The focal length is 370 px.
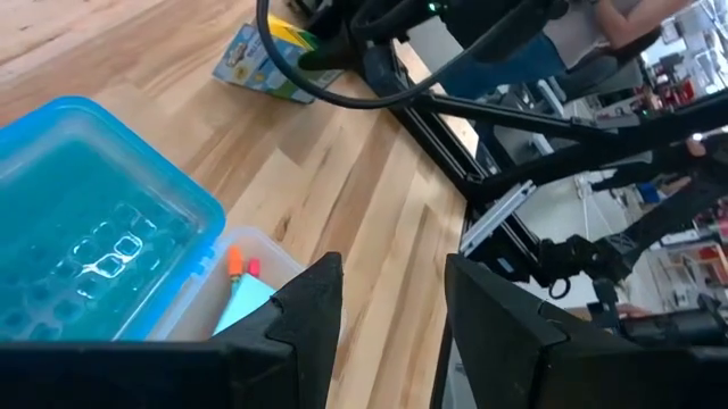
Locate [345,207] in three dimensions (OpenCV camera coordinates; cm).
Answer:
(-2.5, 0.0, 42.9)

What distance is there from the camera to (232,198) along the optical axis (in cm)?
33.2

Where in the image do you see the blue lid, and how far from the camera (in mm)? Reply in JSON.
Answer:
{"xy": [92, 228], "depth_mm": 249}

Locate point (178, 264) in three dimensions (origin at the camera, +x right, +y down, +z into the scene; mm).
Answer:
(-143, 43, 279)

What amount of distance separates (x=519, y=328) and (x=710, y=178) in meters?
0.715

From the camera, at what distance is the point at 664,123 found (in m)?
0.453

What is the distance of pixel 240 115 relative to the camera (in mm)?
366

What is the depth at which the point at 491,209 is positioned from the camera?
0.594 meters

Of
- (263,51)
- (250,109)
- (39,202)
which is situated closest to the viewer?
(39,202)

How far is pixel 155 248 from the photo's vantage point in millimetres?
273

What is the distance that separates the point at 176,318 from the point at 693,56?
4.621 meters

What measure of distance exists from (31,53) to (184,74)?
0.106 m

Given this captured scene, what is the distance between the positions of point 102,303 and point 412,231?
0.358 metres

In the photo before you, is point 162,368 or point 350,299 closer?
point 162,368

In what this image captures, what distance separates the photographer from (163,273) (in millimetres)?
272

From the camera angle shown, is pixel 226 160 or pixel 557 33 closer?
pixel 557 33

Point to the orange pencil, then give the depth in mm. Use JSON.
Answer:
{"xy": [236, 264], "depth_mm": 302}

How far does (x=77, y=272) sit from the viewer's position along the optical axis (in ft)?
0.777

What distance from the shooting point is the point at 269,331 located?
61 millimetres
